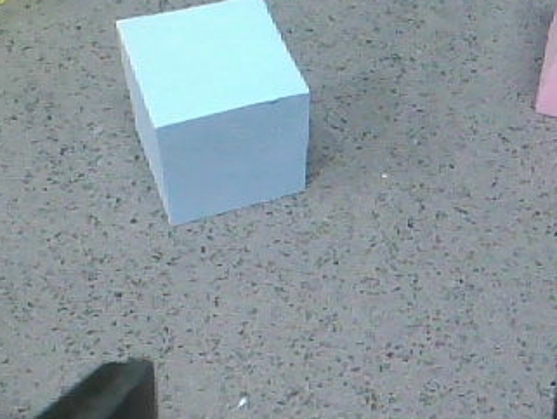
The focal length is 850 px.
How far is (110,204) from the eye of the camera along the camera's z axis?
0.364 meters

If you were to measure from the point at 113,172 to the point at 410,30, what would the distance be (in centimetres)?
16.8

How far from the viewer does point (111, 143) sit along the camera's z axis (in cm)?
38.5

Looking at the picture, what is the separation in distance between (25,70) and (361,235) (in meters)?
0.179

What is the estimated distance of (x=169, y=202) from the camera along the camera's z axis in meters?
0.346

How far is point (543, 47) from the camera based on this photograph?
42.7 cm

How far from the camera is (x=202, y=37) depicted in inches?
13.32

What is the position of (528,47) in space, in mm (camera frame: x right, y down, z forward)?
(128, -83, 427)

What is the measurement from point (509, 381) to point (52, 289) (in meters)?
0.178

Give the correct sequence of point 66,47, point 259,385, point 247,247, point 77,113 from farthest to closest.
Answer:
point 66,47 > point 77,113 > point 247,247 > point 259,385

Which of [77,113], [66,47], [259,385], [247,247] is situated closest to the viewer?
[259,385]

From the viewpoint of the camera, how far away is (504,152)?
0.385 meters

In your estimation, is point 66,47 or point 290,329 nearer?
point 290,329

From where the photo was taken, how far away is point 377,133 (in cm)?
39.0

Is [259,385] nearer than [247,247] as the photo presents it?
Yes

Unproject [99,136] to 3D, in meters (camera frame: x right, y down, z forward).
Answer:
(-0.079, -0.032, 0.387)

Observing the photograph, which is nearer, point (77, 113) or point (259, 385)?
point (259, 385)

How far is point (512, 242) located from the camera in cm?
35.4

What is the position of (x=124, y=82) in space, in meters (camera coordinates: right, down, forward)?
(-0.072, -0.059, 0.408)

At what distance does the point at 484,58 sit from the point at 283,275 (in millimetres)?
165

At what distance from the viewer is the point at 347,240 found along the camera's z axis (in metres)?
0.354

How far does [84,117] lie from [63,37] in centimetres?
5.5
